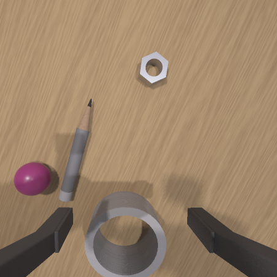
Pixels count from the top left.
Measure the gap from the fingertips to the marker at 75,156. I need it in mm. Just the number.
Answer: 112
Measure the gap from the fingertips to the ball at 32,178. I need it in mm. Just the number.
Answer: 127
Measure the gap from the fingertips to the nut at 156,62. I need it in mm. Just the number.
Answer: 181
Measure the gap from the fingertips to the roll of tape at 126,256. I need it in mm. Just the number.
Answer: 135
